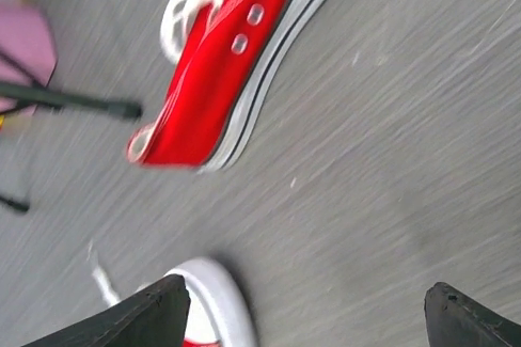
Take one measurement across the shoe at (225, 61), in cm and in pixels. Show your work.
Actual size ≈ 8.4 cm
Edges: (161, 26), (268, 86)
Size in pixels = √((268 - 161)² + (86 - 26)²) = 123 px
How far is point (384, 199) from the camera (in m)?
0.26
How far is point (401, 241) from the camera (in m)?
0.26
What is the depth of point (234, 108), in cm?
30.7
